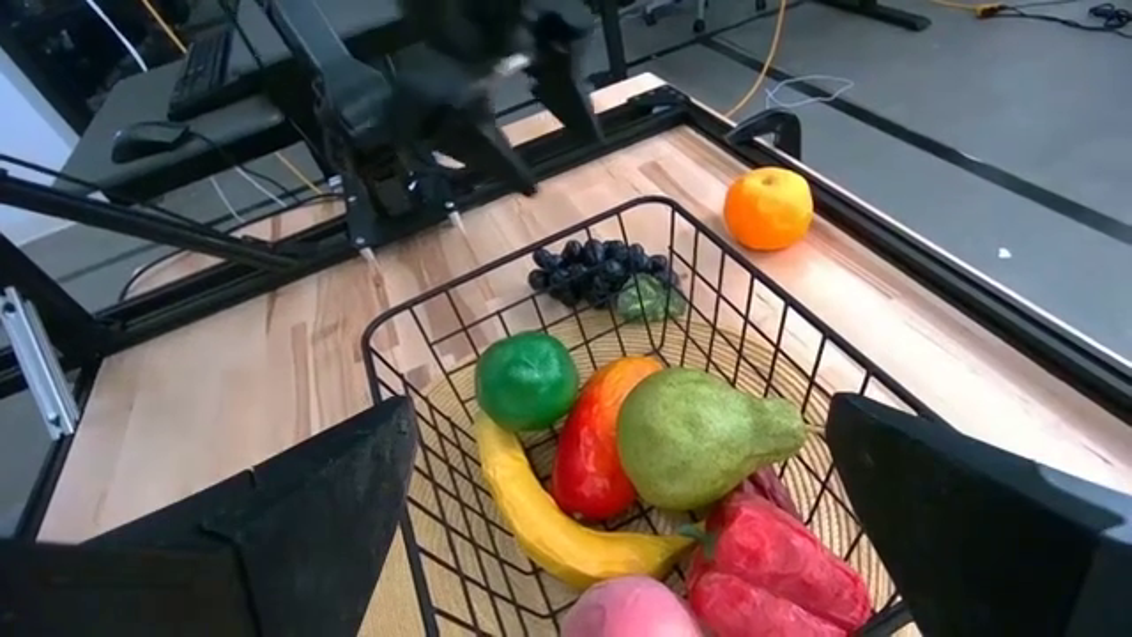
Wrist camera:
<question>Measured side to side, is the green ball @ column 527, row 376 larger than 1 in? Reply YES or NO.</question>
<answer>YES.</answer>
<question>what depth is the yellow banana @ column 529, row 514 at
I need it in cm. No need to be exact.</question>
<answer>It's roughly 34 cm from the lens.</answer>
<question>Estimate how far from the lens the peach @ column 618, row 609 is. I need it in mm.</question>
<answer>Its depth is about 252 mm.</answer>
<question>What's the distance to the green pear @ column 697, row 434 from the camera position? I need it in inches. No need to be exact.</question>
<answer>The depth is 11 in.</answer>
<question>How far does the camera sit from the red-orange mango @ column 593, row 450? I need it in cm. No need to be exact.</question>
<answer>Close to 34 cm.</answer>
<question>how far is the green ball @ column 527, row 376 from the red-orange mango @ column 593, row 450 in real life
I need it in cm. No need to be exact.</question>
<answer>I'd say 6 cm.</answer>
